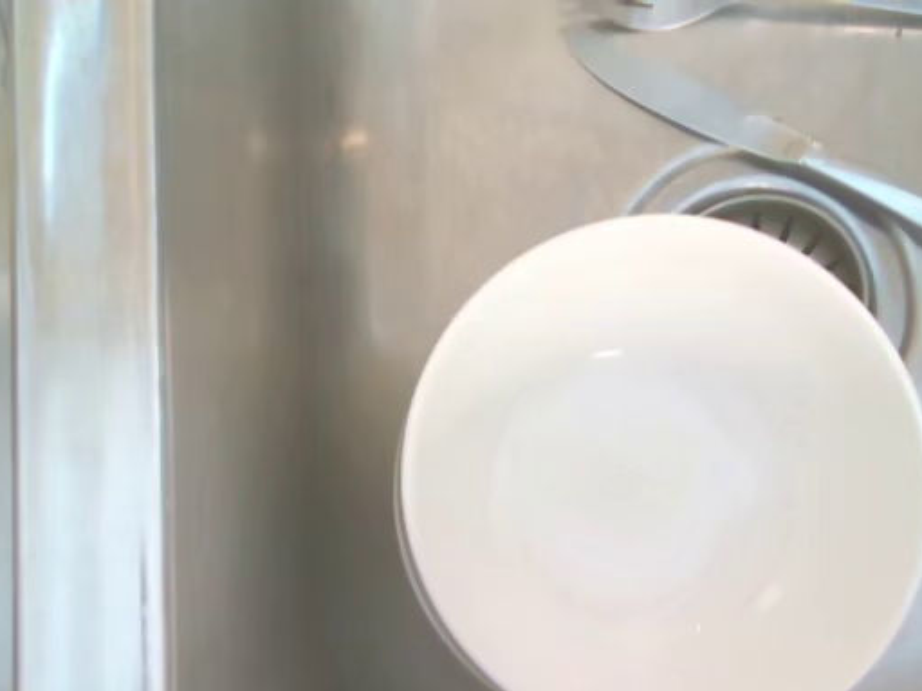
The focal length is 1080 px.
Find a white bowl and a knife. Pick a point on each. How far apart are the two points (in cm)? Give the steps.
White bowl: at (666, 477), depth ≈ 33.9 cm
Knife: at (783, 147), depth ≈ 41.6 cm
Offset across the image ≈ 13.7 cm
Depth offset = 41.6 - 33.9 = 7.7 cm
Straight-line distance = √(offset across the image² + depth offset²) = √(13.7² + 7.7²) = 15.7 cm
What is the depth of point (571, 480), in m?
0.34
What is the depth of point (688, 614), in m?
0.33
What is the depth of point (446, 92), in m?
0.41
